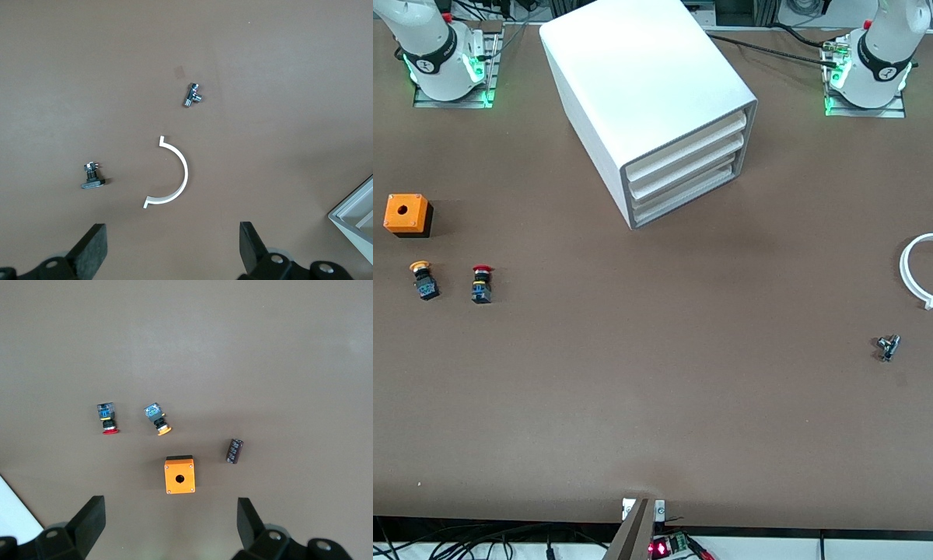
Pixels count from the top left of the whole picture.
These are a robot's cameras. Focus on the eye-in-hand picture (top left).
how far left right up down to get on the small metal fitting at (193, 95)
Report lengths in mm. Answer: 22 mm to the right; 144 mm up
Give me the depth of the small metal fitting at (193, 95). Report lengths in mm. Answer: 562 mm
